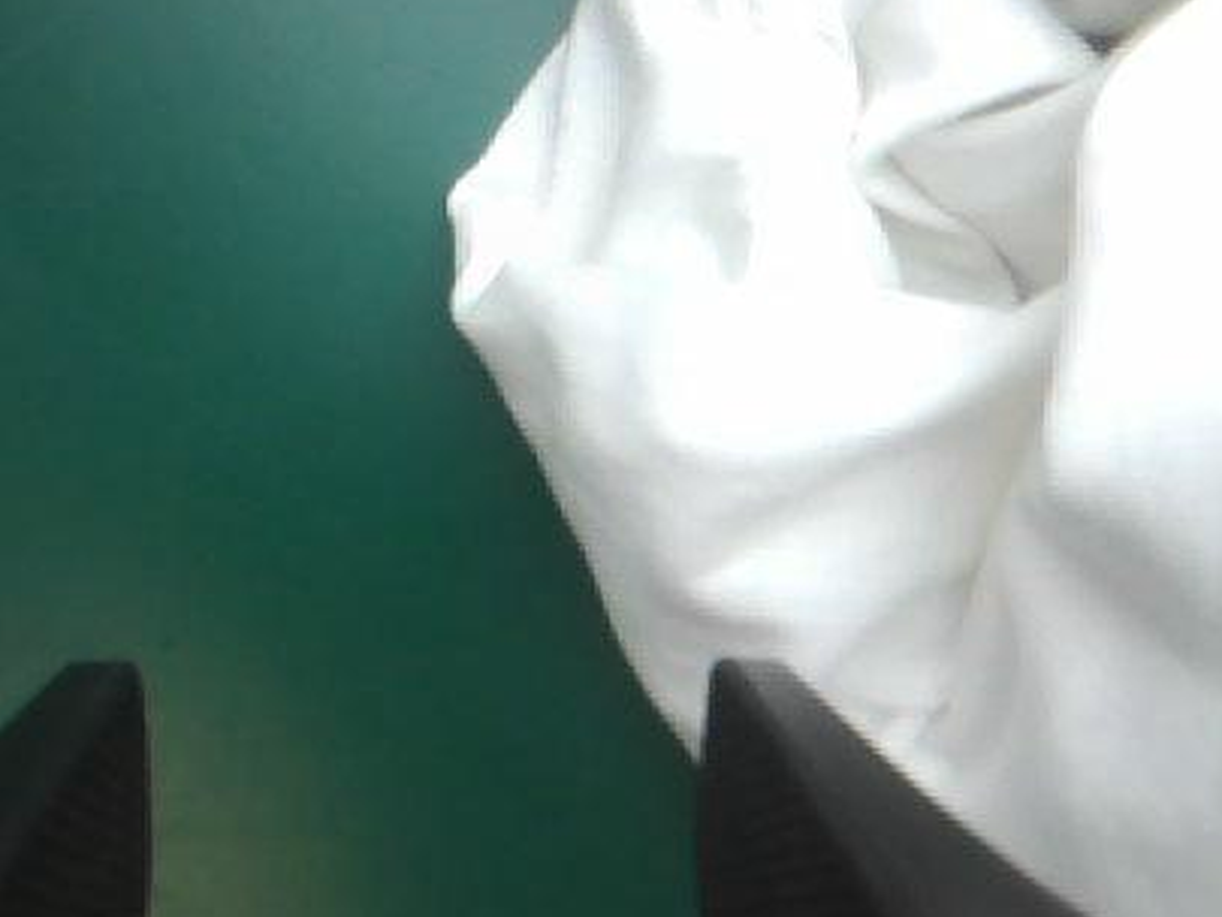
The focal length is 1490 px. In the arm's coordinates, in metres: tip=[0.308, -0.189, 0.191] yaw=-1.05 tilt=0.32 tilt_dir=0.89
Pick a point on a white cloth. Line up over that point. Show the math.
White cloth: pixel (936, 345)
Going straight down, the gripper lands at: (514, 531)
Offset right in the picture ≈ 0.056 m
Offset up in the picture ≈ 0.029 m
Picture right, in the arm's axes = (cos(yaw), sin(yaw)) = (cos(-1.05), sin(-1.05)) = (0.498, -0.867)
Picture up, in the arm's axes = (-sin(yaw), cos(yaw)) = (0.867, 0.498)
Move = offset right × picture right + offset up × picture up = 0.056 × (0.498, -0.867) + 0.029 × (0.867, 0.498) = (0.053, -0.034) m
Target = tip + move = (0.308, -0.189) + (0.053, -0.034) = (0.361, -0.223) m
Distance to move = √(0.053² + (-0.034)²) = 0.063 m
Lined up already (within 0.02 m)? 0.063 ≥ 0.02, so no
